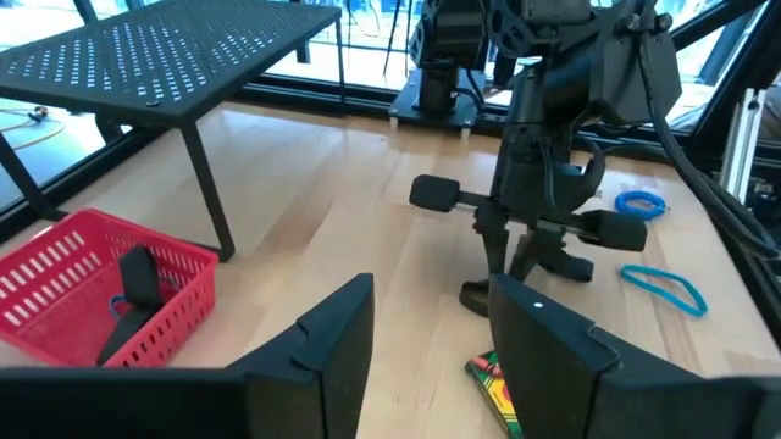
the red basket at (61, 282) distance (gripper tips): 37.2 centimeters.
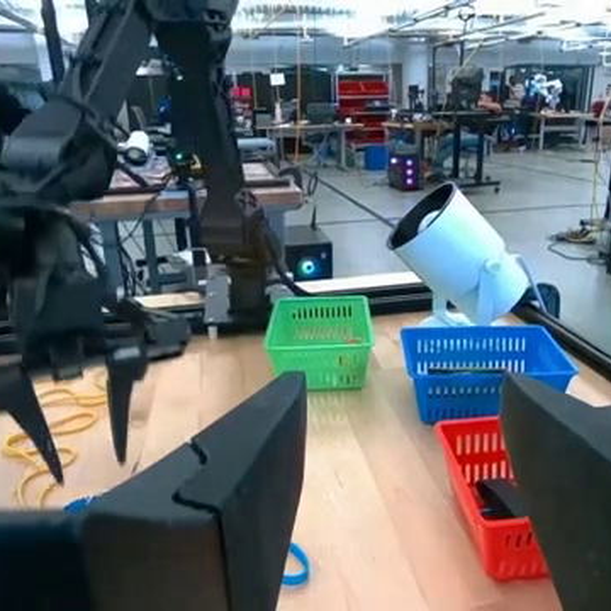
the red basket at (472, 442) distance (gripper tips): 33.2 centimeters.
